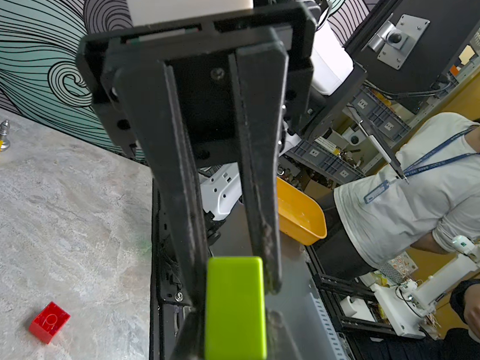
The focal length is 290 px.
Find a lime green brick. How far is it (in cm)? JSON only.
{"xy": [235, 303], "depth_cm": 7.8}
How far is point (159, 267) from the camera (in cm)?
53.9
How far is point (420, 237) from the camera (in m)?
1.08
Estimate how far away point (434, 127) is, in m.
1.11
